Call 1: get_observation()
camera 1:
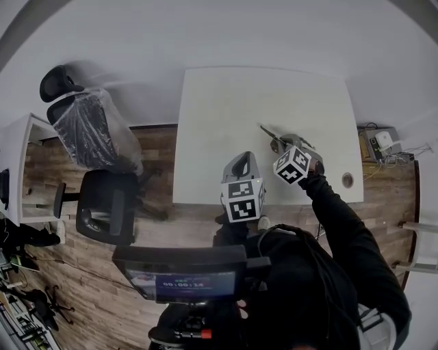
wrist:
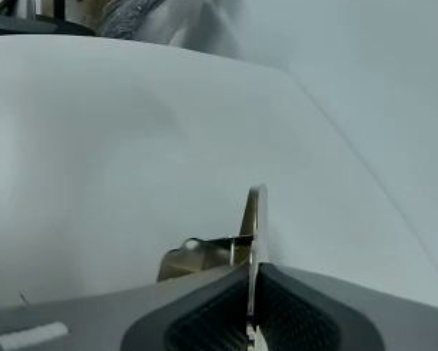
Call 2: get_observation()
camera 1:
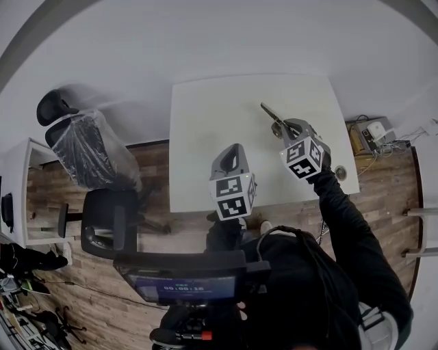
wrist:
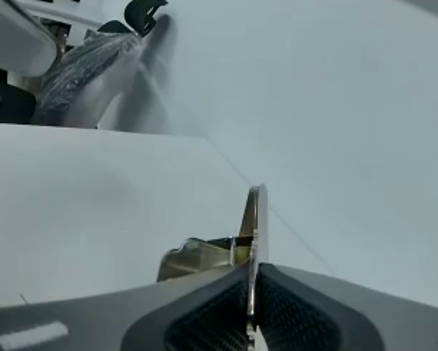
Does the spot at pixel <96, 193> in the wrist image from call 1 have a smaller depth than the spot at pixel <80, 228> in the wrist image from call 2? yes
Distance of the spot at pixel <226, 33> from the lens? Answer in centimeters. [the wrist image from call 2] 60.5 cm
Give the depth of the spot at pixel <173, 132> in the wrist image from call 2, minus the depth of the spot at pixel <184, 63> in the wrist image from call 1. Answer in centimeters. 47.6 cm
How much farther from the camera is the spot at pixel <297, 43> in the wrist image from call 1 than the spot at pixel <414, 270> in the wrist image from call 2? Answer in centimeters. 18.3 cm
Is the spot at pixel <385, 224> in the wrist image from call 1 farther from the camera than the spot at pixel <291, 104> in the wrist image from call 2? no
